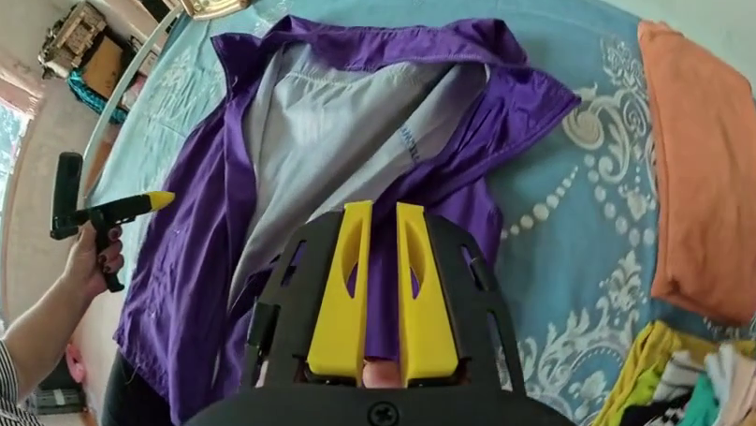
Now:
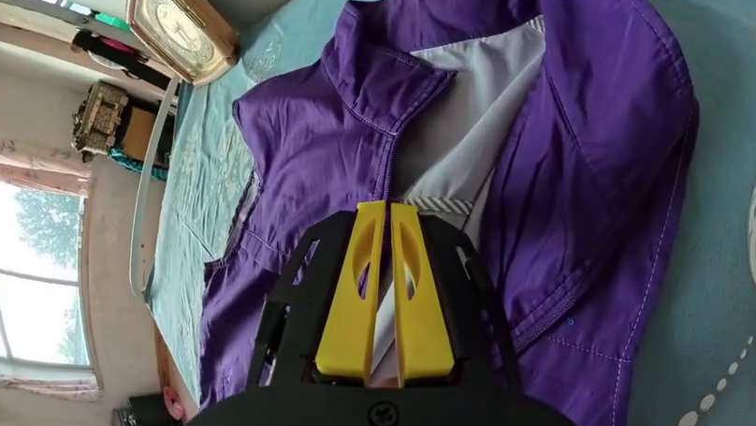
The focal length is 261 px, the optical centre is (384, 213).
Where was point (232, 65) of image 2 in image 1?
[243, 7]
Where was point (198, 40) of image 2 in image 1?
out of view
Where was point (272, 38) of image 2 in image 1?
out of view
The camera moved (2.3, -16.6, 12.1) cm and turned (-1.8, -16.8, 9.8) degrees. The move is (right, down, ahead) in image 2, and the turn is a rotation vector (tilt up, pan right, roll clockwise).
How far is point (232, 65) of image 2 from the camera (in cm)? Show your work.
Same point in image 1: (243, 7)
Lens distortion: too large to triangulate
Depth ~ 41.6 cm
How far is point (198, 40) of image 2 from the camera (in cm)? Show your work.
Same point in image 1: out of view, so can't triangulate
Depth ~ 39.8 cm
